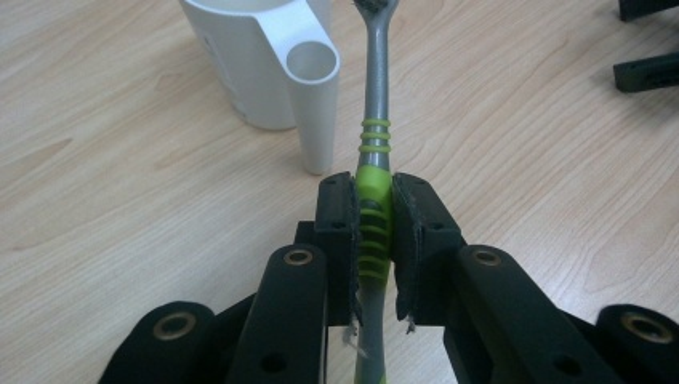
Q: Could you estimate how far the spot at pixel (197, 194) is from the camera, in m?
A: 0.218
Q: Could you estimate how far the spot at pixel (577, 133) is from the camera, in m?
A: 0.242
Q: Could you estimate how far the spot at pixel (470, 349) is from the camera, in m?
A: 0.070
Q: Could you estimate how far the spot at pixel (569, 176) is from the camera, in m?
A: 0.229
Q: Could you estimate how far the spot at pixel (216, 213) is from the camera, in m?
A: 0.214
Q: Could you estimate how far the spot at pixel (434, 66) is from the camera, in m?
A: 0.259
